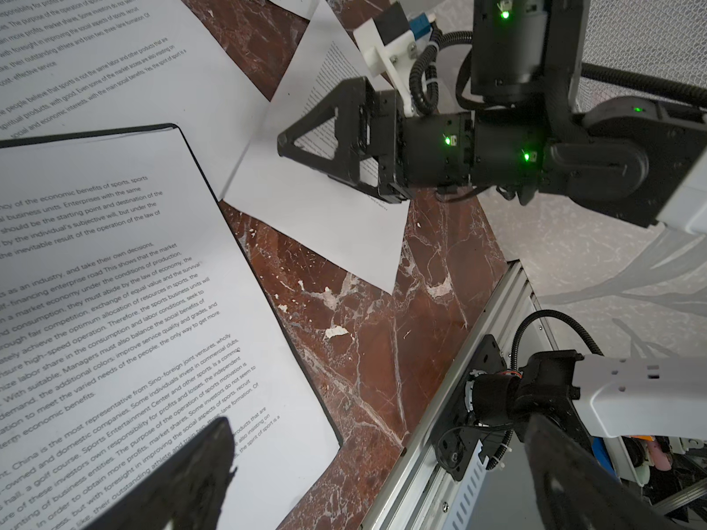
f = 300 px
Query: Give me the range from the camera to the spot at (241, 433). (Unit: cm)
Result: Approximately 24.0 cm.
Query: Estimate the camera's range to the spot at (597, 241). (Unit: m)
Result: Approximately 0.494 m.
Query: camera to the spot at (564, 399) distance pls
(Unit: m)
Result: Approximately 0.289 m.
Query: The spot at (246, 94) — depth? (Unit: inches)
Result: Approximately 12.0 in.
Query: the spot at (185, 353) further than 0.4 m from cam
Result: No.
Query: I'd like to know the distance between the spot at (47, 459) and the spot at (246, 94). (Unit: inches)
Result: Approximately 11.5 in.
